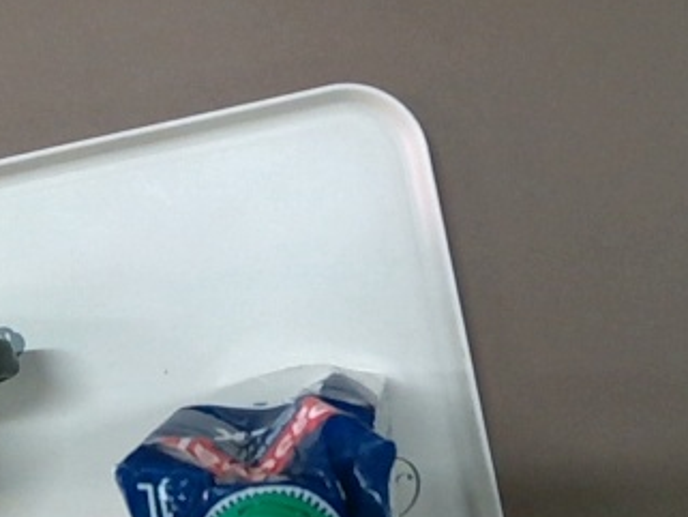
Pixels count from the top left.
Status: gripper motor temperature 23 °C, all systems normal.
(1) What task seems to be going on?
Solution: Unclear, maybe picking up items from a white surface
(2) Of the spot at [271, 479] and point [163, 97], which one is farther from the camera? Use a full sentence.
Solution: In this photo, of point [163, 97] and the spot at [271, 479], the more distant one is point [163, 97].
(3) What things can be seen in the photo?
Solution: A white surface with a rounded corner, a crinkled blue package, part of a small grey object, and a brownish-grey background
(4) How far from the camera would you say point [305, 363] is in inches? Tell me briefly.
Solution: The camera is separated from point [305, 363] by 13.9 inches.
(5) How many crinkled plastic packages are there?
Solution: One
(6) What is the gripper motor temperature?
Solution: 23 °C
